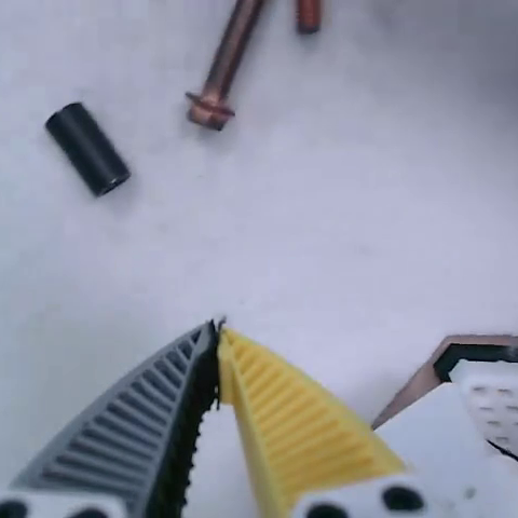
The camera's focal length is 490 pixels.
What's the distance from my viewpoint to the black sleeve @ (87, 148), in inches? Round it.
~8 inches
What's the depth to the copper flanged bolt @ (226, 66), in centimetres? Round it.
~18 centimetres
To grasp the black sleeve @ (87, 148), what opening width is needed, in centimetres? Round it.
~2 centimetres
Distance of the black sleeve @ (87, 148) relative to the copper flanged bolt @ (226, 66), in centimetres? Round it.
~6 centimetres
